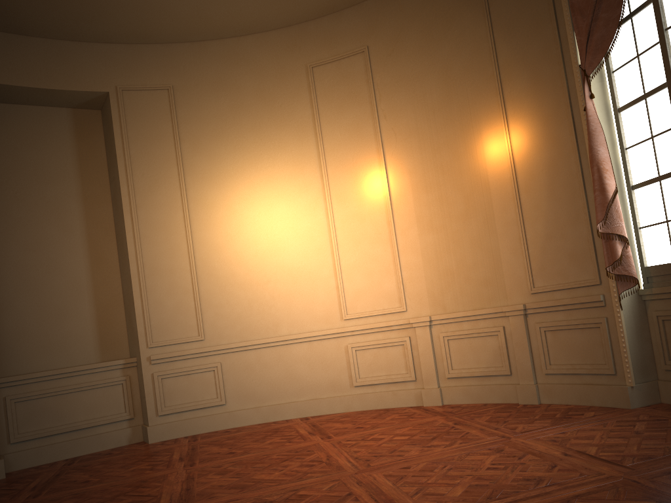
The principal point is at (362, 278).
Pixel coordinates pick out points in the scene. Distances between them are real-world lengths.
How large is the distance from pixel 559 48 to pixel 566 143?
75 cm

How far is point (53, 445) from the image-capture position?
18.7 ft

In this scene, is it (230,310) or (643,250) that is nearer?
(643,250)

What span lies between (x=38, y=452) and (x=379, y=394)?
3358 mm

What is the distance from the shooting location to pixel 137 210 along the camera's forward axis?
6.16m

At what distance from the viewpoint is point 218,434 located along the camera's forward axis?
19.3 ft

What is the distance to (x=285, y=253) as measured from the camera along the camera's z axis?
633cm

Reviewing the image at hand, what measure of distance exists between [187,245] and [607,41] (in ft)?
14.5

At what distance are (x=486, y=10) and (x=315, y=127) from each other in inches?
82.7

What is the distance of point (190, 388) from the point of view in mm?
6143

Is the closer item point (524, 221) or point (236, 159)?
point (524, 221)

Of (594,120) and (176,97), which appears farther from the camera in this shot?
(176,97)

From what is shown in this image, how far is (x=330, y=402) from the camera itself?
20.2 feet

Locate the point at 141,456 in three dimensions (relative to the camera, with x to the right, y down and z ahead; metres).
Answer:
(-2.02, 1.63, 5.33)

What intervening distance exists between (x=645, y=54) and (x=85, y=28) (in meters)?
5.22

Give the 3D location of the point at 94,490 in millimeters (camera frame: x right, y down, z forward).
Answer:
(-1967, 1559, 4261)

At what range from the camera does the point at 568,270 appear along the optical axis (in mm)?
4830

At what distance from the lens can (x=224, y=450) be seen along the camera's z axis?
198 inches

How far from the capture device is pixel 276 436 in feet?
17.5

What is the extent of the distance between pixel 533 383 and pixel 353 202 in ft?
8.49

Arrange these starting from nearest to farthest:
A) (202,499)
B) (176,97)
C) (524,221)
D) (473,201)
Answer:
(202,499)
(524,221)
(473,201)
(176,97)

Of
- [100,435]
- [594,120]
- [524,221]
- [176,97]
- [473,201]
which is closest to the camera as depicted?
[594,120]

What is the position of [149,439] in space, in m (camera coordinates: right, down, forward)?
(-2.17, 1.64, 5.93)
